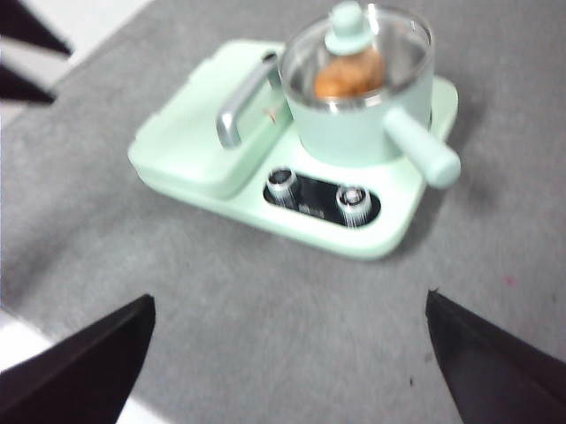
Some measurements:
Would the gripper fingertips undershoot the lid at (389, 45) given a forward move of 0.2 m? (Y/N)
Y
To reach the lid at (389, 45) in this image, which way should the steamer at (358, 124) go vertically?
Up
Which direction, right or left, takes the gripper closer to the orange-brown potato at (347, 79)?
Right
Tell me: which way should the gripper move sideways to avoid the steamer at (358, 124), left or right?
Left
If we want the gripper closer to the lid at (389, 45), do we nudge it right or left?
Right
